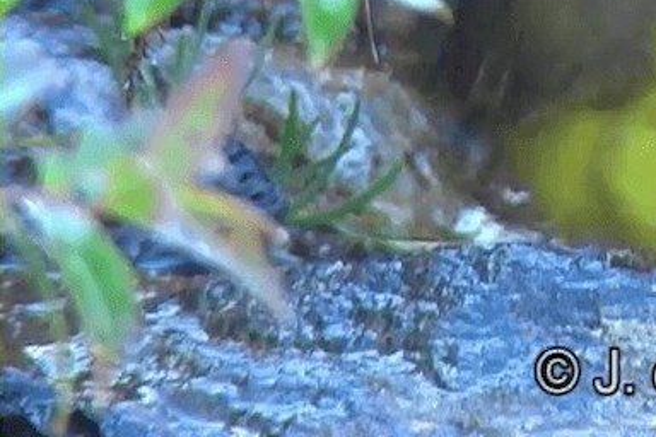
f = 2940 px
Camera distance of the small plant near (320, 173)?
The z-distance from the camera to the small plant near (320, 173) is 64.4 centimetres.

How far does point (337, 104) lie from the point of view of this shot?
The camera sees point (337, 104) at a depth of 69.2 centimetres.

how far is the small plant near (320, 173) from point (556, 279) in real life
The real-world distance between point (556, 279) and the small plant near (320, 173) is approximately 6.9 centimetres.

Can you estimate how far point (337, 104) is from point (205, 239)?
Point (337, 104) lies at a distance from point (205, 239) of about 27.8 centimetres.

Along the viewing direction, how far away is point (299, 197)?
The distance between the lens and point (299, 197) is 63.7 centimetres.

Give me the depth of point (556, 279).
The photo places point (556, 279) at a depth of 60.2 centimetres.

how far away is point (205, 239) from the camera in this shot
From the viewpoint of this photo, point (205, 239) is 41.5 centimetres away.

